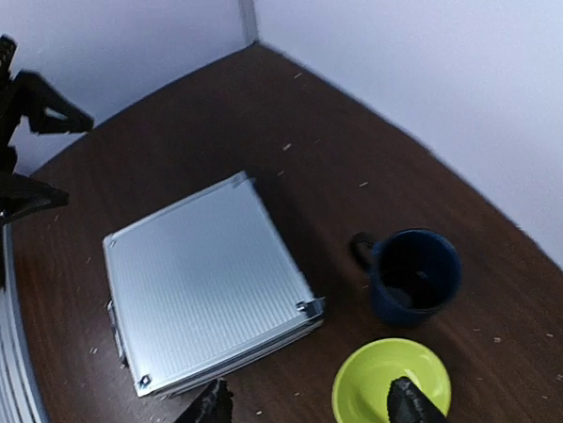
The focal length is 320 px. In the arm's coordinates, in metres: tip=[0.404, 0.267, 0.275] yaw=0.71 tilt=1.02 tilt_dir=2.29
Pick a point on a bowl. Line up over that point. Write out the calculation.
Bowl: pixel (366, 376)
Where the gripper would land: (314, 412)
Gap right in the picture ~ 0.055 m
Gap up in the picture ~ 0.037 m
Picture right, in the arm's axes = (cos(yaw), sin(yaw)) = (cos(0.71), sin(0.71)) = (0.758, 0.652)
Picture up, in the arm's axes = (-sin(yaw), cos(yaw)) = (-0.652, 0.758)
Move = gap right * picture right + gap up * picture up = 0.055 * (0.758, 0.652) + 0.037 * (-0.652, 0.758) = (0.018, 0.064) m
Target = tip + move = (0.404, 0.267) + (0.018, 0.064) = (0.422, 0.331) m
Distance to move = sqrt(0.018**2 + 0.064**2) = 0.066 m
Lined up to begin with (within 0.02 m)? 0.066 >= 0.02, so no
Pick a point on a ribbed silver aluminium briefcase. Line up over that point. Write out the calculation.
Ribbed silver aluminium briefcase: pixel (211, 292)
Where the gripper would land: (314, 412)
Gap right in the picture ~ -0.102 m
Gap up in the picture ~ 0.116 m
Picture right, in the arm's axes = (cos(yaw), sin(yaw)) = (cos(0.71), sin(0.71)) = (0.758, 0.652)
Picture up, in the arm's axes = (-sin(yaw), cos(yaw)) = (-0.652, 0.758)
Move = gap right * picture right + gap up * picture up = -0.102 * (0.758, 0.652) + 0.116 * (-0.652, 0.758) = (-0.153, 0.021) m
Target = tip + move = (0.404, 0.267) + (-0.153, 0.021) = (0.251, 0.288) m
Distance to move = sqrt((-0.153)**2 + 0.021**2) = 0.154 m
Lined up to begin with (within 0.02 m)? 0.154 >= 0.02, so no
